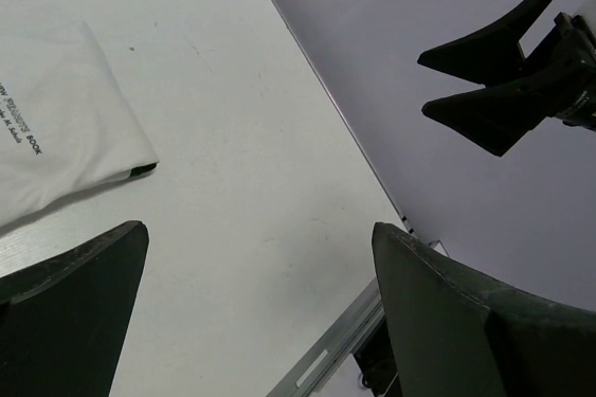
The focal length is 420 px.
The white cloth at <41, 127> lies ahead of the gripper tips, along the gripper axis, by 22.1 centimeters.
To be in line with the white cloth at <41, 127>, the fingertips should slide 22.6 centimeters left.
